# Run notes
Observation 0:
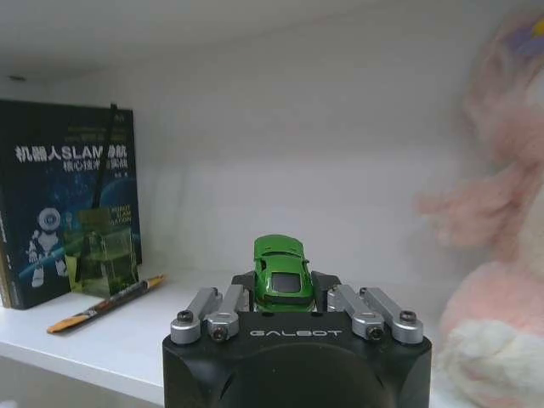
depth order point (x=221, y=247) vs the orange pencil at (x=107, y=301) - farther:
point (x=221, y=247)
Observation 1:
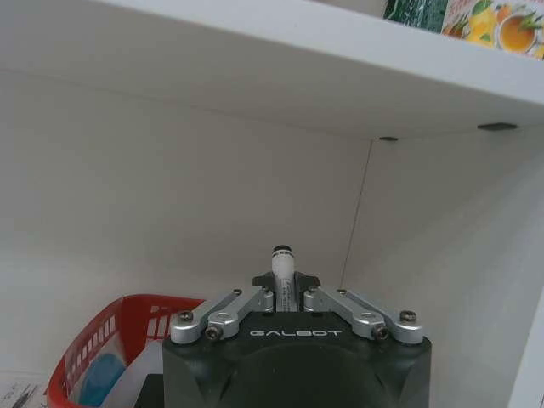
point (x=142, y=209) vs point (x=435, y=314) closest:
point (x=435, y=314)
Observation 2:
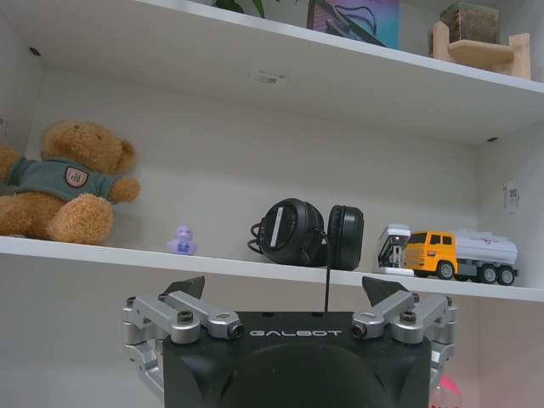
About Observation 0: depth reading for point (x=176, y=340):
11.7 cm
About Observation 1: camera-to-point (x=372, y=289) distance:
31.9 cm
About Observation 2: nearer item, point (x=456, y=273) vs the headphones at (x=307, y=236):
the headphones at (x=307, y=236)
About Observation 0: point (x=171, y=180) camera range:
51.3 cm
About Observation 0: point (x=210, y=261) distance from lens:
50.9 cm
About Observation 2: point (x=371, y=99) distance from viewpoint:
62.3 cm
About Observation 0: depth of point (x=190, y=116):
47.9 cm
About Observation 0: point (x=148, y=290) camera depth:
44.4 cm
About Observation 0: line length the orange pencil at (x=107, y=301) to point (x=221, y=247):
16.9 cm
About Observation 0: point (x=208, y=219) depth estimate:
49.8 cm
